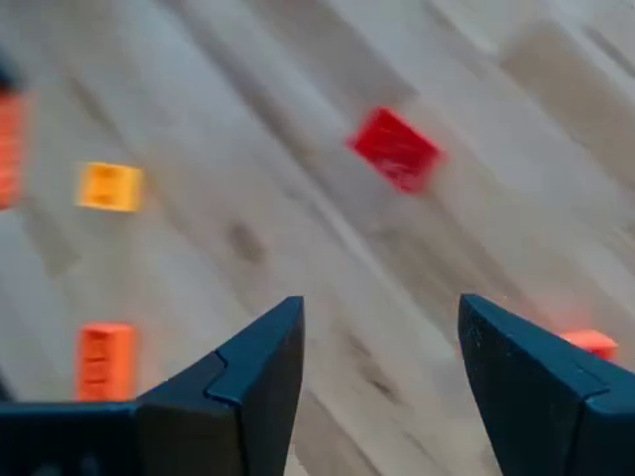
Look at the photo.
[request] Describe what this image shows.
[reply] A blurry wrist-camera view of dark gripper fingers above a wood-look surface with a few small red, orange and yellow blocks scattered on it.
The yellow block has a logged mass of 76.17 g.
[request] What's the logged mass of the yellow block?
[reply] The yellow block's logged mass is 76.17 g.
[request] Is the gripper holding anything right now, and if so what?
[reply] No, there's nothing held between the gripper fingers.
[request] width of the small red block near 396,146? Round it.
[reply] 0.03 m
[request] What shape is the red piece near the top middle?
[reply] It looks roughly rectangular, turned at an angle.
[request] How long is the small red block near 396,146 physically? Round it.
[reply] 0.05 m
